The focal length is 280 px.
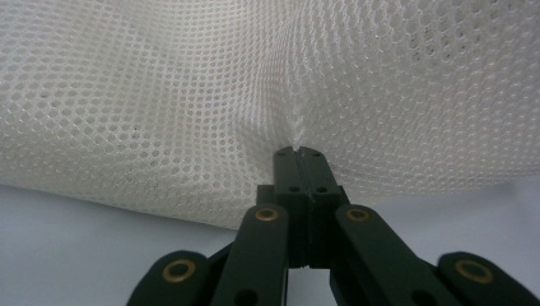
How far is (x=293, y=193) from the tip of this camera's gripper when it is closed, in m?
0.032

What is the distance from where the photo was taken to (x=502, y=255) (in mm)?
156

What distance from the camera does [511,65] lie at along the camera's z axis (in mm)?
92

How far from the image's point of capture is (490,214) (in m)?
0.167

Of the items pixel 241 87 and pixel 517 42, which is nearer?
pixel 517 42

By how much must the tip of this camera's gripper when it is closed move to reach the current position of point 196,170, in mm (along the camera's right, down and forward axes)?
(-44, 0, 15)

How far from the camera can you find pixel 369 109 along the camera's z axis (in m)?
0.108

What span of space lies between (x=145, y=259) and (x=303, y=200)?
9.8cm

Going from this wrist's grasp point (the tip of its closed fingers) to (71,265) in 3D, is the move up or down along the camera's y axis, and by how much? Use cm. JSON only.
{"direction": "down", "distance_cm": 4.6}

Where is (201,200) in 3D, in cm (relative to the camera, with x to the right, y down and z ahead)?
(-3.1, 2.2, 12.7)

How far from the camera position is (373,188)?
135mm

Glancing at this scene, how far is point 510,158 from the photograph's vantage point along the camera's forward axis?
0.400 feet

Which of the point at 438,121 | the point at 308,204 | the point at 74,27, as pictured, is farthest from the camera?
the point at 74,27

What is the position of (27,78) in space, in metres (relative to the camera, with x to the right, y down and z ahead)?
(-0.101, -0.031, 0.114)

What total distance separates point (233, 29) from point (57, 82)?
0.117m

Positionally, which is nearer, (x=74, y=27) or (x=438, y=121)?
(x=438, y=121)

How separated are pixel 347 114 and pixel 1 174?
0.148 meters

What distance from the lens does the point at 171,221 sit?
5.56 inches

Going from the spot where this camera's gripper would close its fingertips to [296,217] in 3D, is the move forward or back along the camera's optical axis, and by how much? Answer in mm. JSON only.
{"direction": "back", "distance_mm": 31}

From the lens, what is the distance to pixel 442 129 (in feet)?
0.374

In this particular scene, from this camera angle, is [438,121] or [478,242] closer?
[438,121]

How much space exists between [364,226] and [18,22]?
17.8 centimetres

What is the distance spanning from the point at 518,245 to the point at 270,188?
16.5cm

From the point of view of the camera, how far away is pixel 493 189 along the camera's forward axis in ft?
0.584

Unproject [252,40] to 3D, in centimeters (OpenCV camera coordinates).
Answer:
(-1.2, -7.9, 19.2)

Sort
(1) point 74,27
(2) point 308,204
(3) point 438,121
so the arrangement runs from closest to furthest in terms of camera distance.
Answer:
(2) point 308,204 < (3) point 438,121 < (1) point 74,27

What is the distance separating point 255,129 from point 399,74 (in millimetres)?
74
